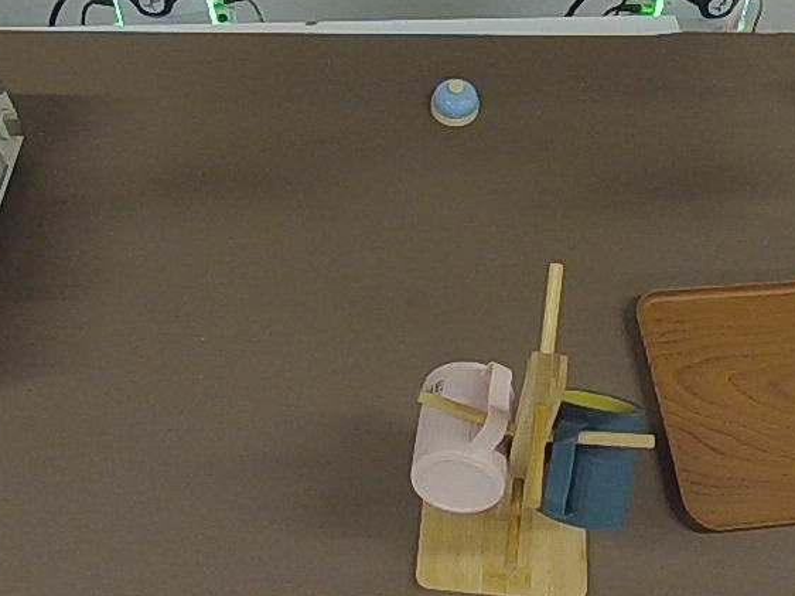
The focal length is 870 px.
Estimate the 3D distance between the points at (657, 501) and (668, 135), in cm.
48.3
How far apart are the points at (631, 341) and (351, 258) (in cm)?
33.4
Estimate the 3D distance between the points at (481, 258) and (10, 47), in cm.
72.7
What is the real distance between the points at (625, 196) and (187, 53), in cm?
63.0
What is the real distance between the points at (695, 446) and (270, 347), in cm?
46.1
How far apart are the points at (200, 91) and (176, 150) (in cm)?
10.4
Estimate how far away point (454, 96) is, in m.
1.135
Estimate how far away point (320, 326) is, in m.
0.973
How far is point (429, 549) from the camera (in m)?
0.828
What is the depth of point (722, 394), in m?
0.927
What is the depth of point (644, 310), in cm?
98.2
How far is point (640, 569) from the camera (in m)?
0.831
